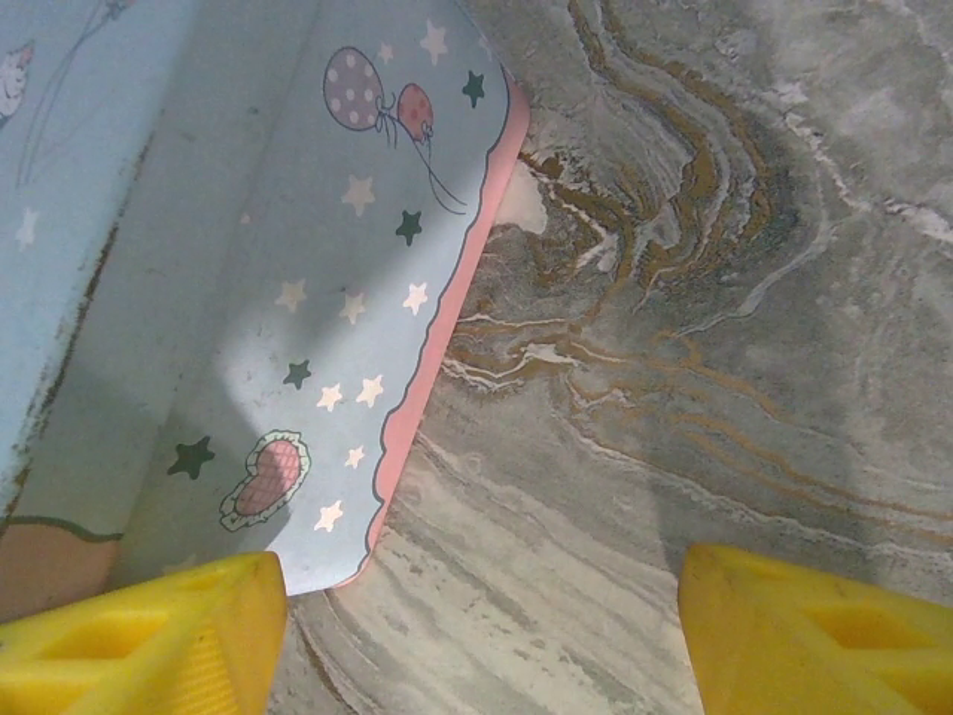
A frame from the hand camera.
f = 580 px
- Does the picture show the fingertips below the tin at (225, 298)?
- Yes.
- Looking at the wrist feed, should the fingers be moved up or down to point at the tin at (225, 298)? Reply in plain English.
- Camera frame says up.
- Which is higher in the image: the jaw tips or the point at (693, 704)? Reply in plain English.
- The jaw tips are higher in the image.
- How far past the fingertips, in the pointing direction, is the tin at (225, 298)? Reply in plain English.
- 0.7 cm forward.
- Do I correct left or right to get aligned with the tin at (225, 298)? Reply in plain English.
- Left!
